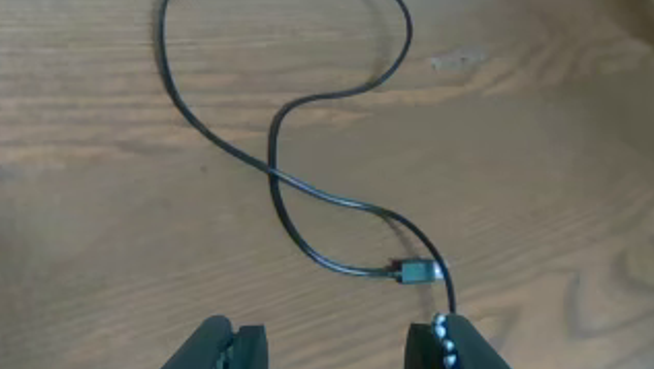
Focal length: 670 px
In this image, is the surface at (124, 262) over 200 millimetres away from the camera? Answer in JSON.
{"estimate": true}
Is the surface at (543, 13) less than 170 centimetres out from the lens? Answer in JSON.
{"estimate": true}
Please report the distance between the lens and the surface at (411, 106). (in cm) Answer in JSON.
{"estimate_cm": 56.6}
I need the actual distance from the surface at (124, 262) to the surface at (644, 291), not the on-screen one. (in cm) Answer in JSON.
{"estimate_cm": 43.7}
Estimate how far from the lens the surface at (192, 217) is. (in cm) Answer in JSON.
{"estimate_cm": 41.2}
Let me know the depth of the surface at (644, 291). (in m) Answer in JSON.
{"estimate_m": 0.581}
